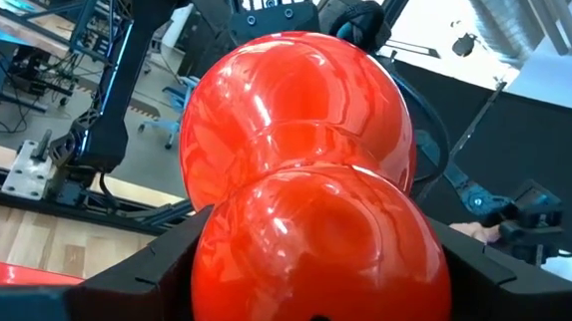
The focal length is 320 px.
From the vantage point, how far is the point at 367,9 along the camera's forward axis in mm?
288

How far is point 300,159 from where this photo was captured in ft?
0.28

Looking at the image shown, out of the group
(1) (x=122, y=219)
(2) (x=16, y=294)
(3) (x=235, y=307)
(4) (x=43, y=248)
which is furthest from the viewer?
(1) (x=122, y=219)

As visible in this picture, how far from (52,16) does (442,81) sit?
2464 millimetres

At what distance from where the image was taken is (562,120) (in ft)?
4.97

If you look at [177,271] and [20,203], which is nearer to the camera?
[177,271]

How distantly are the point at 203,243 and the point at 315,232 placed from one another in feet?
0.09

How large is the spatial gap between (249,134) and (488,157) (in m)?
2.00

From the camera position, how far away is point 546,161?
152.1 cm

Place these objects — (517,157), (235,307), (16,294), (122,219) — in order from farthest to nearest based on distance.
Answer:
1. (517,157)
2. (122,219)
3. (235,307)
4. (16,294)

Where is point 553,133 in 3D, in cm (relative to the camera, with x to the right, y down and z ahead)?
(126.2, -13.0, 153.1)

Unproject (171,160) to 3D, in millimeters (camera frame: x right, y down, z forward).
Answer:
(-1122, 4, 3127)

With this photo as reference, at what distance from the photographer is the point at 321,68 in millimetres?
104

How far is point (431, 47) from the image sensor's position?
11.812 ft

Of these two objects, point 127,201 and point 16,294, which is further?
point 127,201

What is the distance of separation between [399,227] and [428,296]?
1.4 cm

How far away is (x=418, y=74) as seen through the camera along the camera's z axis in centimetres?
231.0

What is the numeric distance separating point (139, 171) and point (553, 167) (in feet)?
8.77

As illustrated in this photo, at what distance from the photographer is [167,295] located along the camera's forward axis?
62 millimetres

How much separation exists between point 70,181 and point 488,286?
58.0 cm

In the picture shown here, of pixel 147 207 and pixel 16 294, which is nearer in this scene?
pixel 16 294

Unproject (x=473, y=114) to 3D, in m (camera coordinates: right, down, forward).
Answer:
(1.108, -0.275, 1.917)

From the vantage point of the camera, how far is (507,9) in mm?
3252
